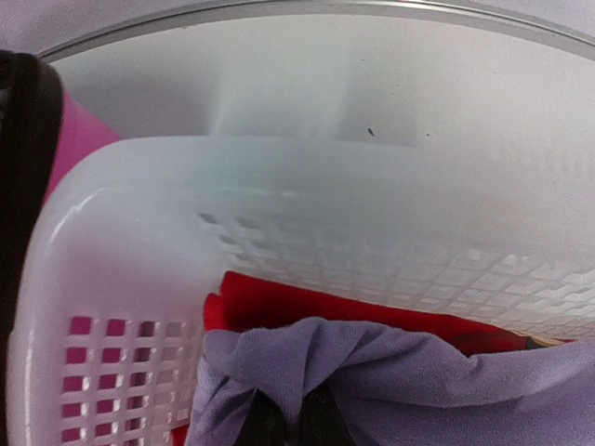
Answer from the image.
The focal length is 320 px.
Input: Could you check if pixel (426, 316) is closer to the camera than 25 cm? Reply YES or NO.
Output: YES
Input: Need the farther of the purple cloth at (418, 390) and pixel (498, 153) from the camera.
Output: pixel (498, 153)
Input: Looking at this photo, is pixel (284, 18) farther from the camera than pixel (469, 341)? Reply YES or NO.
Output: YES
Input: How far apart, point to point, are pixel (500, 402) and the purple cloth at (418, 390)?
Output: 3.4 cm
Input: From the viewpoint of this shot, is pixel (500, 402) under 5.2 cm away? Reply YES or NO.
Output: NO
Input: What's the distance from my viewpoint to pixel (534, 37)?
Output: 15.6 cm
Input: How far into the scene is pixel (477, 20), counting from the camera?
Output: 17.0 cm
